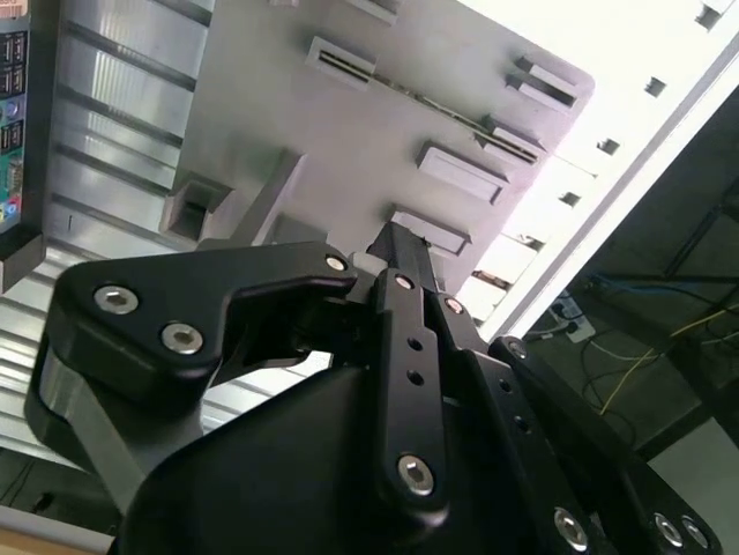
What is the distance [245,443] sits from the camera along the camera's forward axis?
2.63 inches

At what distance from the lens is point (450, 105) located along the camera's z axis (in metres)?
0.274

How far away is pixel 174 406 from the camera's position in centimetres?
7.2

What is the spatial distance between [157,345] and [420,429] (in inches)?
1.72

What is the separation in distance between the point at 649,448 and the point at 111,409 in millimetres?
2004

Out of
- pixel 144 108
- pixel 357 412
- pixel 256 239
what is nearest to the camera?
pixel 357 412

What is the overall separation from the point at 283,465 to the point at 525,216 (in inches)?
11.39

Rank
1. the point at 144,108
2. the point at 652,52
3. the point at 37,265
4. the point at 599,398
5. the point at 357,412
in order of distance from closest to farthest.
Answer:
the point at 357,412 → the point at 652,52 → the point at 144,108 → the point at 37,265 → the point at 599,398

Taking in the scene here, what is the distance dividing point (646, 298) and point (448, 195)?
1.223 metres

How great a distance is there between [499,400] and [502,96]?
0.228m

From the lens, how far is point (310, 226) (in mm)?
320

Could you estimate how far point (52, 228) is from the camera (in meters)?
0.339

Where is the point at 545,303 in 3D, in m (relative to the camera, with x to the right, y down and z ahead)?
(0.139, 0.023, 0.356)

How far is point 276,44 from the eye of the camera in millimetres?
262

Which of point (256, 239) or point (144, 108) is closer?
point (256, 239)

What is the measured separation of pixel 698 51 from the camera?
0.259 metres

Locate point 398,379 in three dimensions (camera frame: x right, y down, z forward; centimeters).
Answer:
(0.6, 1.9, 8.4)

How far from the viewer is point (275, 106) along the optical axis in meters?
0.281

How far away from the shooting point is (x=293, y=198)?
12.23 inches

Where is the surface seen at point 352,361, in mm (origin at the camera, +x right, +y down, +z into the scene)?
(-4, 21, 111)

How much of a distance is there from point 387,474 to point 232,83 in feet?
0.881

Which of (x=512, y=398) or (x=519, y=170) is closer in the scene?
(x=512, y=398)

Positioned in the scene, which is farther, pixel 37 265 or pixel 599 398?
pixel 599 398
